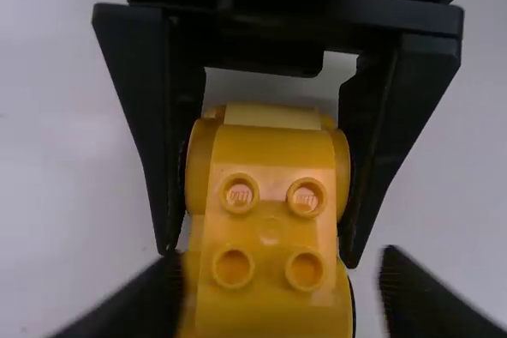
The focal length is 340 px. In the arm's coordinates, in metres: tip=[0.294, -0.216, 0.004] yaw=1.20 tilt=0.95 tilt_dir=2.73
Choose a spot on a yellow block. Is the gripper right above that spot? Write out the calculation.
Yellow block: pixel (267, 184)
Where the gripper would land: (283, 266)
Offset right in the picture ~ -0.005 m
Offset up in the picture ~ 0.018 m
Picture right, in the arm's axes = (cos(yaw), sin(yaw)) = (cos(1.20), sin(1.20)) = (0.362, 0.932)
Picture up, in the arm's axes = (-sin(yaw), cos(yaw)) = (-0.932, 0.362)
Move = offset right * picture right + offset up * picture up = -0.005 * (0.362, 0.932) + 0.018 * (-0.932, 0.362) = (-0.019, 0.002) m
Target = tip + move = (0.294, -0.216) + (-0.019, 0.002) = (0.275, -0.214) m
Distance to move = sqrt((-0.019)**2 + 0.002**2) = 0.019 m
Lined up (within 0.02 m)? 0.019 < 0.02, so yes
